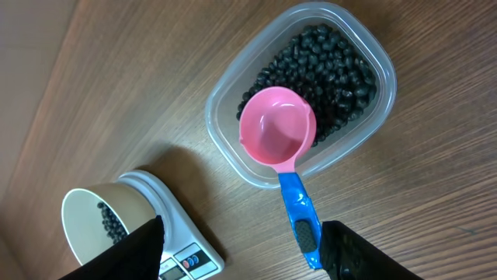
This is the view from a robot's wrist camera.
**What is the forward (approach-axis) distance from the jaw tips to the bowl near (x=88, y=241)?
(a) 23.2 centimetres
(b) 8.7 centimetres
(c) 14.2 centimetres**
a

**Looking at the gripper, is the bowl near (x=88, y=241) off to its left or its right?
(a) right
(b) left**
b

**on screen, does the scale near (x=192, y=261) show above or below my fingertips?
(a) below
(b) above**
a

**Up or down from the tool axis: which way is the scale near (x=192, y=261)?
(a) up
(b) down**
b

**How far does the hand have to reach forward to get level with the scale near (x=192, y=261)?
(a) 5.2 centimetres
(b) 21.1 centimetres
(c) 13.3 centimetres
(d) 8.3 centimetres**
b

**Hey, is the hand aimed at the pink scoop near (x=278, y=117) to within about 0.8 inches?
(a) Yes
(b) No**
b

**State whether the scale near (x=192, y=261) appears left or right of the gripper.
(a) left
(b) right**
a

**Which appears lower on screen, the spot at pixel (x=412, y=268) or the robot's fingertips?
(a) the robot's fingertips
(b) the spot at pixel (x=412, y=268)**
b

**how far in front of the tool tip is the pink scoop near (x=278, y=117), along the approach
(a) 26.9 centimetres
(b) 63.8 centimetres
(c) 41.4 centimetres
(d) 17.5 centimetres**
d

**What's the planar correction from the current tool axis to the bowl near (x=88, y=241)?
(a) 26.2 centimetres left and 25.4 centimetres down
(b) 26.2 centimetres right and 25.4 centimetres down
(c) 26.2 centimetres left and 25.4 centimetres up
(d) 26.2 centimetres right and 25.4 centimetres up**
a

